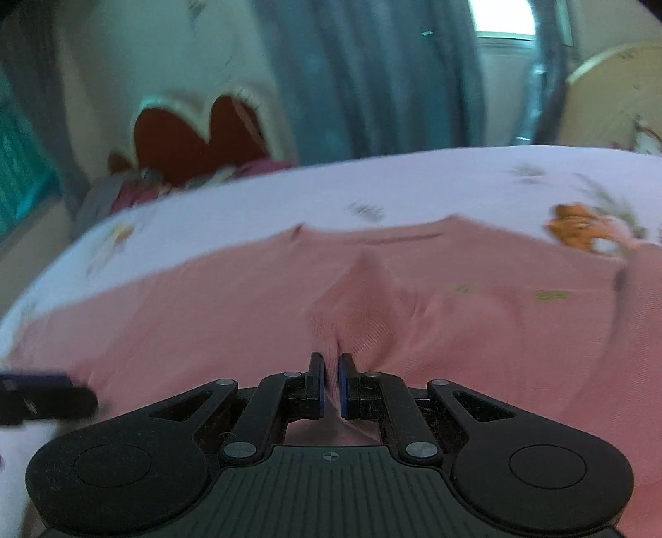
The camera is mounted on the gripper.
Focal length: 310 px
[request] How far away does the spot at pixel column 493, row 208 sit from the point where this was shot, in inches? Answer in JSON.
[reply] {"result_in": 12}
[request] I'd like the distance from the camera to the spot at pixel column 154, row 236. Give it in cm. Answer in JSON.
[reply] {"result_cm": 48}
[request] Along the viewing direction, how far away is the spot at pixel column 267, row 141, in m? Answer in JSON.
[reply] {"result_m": 1.35}
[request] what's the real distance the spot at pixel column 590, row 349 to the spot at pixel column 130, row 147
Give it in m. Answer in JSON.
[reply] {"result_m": 2.24}
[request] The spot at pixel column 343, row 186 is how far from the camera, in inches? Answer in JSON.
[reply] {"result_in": 17}
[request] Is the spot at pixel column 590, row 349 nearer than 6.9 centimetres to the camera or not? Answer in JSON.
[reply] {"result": false}
